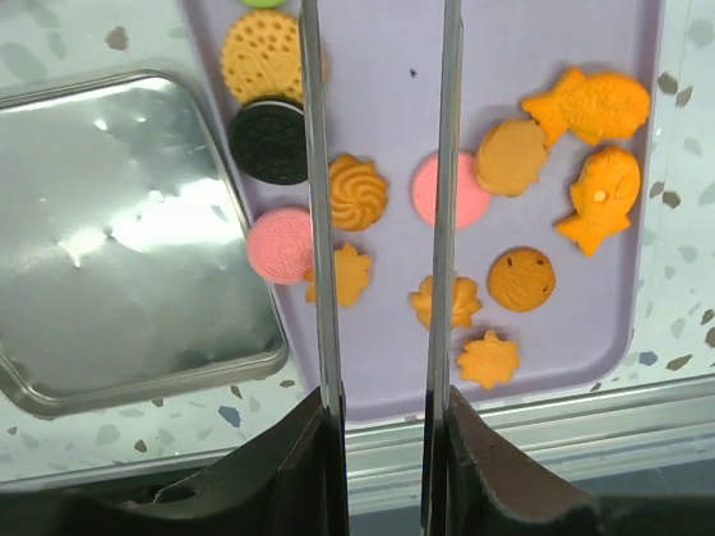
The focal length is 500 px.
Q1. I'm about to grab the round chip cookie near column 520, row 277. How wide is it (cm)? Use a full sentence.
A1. The round chip cookie near column 520, row 277 is roughly 4.0 centimeters across.

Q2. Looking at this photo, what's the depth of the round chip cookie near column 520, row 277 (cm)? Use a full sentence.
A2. The round chip cookie near column 520, row 277 is at a depth of 30.4 centimeters.

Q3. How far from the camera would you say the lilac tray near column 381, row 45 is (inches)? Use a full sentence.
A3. The lilac tray near column 381, row 45 sits 9.4 inches from the camera.

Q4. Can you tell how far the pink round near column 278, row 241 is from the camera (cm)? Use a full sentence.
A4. The estimated depth of the pink round near column 278, row 241 from the camera is 27.1 centimeters.

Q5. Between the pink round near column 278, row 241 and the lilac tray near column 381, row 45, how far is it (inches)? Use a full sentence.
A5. The pink round near column 278, row 241 lies at a distance from the lilac tray near column 381, row 45 of about 4.4 inches.

